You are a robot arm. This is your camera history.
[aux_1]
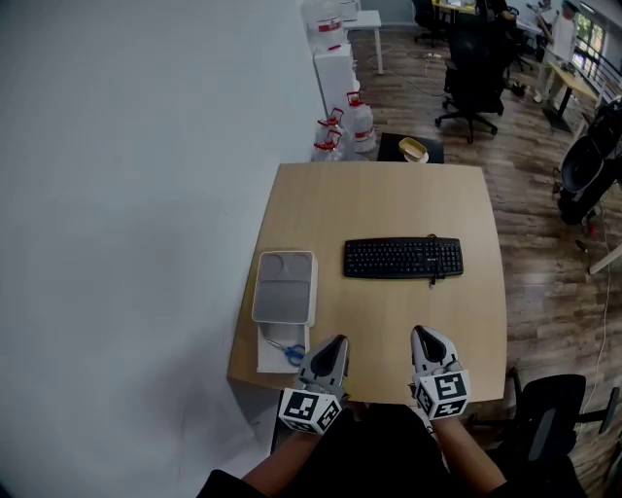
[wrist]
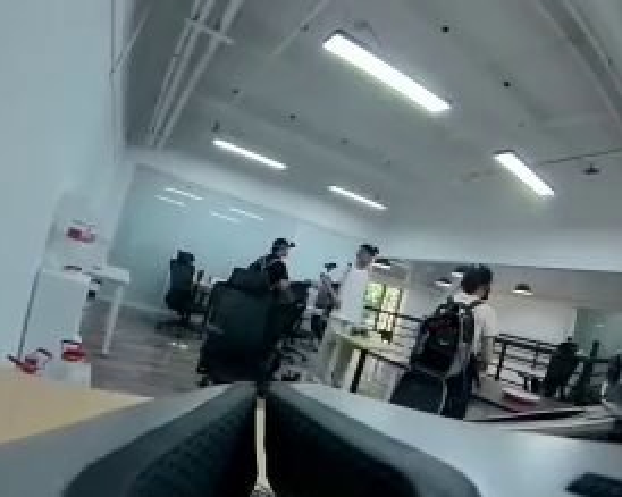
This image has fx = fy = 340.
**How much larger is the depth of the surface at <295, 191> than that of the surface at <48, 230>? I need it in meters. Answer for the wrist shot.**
3.41 meters behind.

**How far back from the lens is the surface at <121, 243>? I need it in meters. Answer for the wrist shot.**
4.13 meters or so.

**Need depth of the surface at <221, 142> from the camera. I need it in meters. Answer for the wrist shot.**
Somewhere near 4.38 meters.

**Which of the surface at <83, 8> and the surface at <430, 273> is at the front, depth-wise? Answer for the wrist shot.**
That's the surface at <83, 8>.

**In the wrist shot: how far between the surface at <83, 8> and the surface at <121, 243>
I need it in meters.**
That's roughly 3.83 meters.

